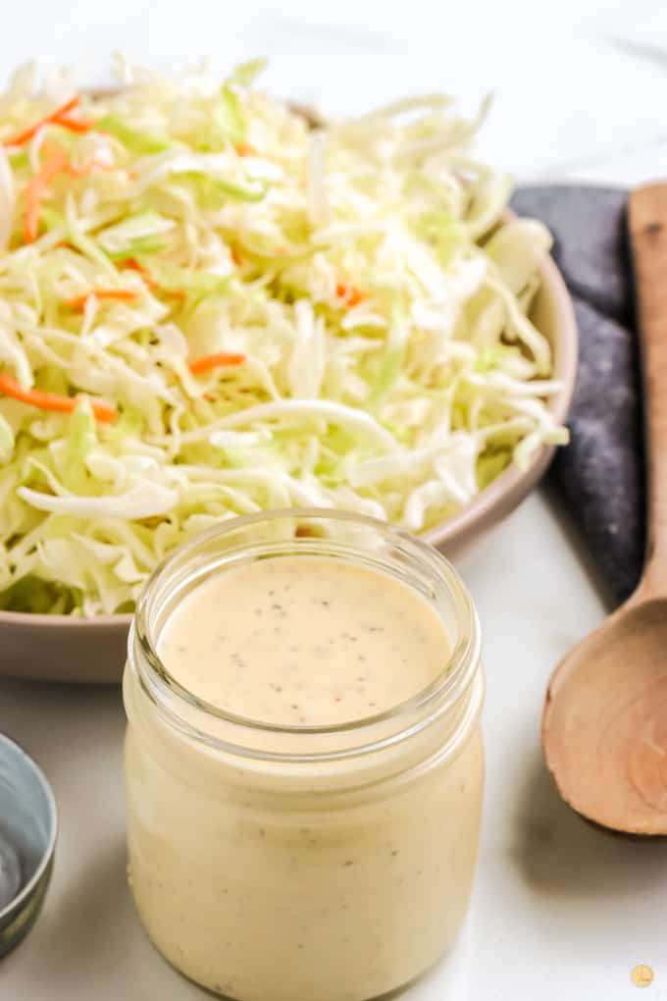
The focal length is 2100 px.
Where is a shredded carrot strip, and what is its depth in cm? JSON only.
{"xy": [38, 192], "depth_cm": 62.3}
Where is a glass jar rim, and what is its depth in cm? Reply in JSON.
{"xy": [404, 709], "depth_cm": 46.9}
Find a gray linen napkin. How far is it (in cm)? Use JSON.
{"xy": [599, 378], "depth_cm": 69.2}
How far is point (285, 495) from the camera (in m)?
0.587
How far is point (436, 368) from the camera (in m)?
0.649
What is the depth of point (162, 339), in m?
0.606
